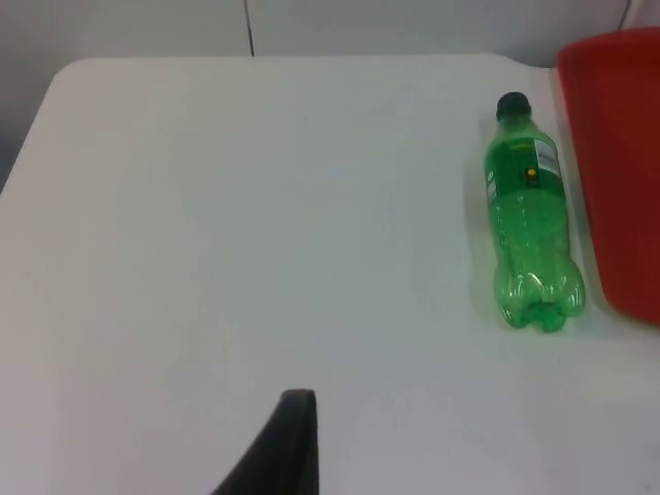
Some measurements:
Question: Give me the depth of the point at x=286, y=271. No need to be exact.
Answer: 517 millimetres.

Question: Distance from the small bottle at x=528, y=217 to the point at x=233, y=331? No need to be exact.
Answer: 240 millimetres.

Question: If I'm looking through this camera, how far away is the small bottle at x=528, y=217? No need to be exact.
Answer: 481 millimetres.

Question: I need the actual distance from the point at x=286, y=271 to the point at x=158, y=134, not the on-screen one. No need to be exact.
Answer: 216 millimetres.

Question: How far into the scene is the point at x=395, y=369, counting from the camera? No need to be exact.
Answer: 461 millimetres.

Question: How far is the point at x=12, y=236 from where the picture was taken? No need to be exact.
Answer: 544 millimetres.

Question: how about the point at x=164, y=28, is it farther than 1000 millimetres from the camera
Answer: Nope.

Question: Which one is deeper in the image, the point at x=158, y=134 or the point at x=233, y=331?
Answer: The point at x=158, y=134.

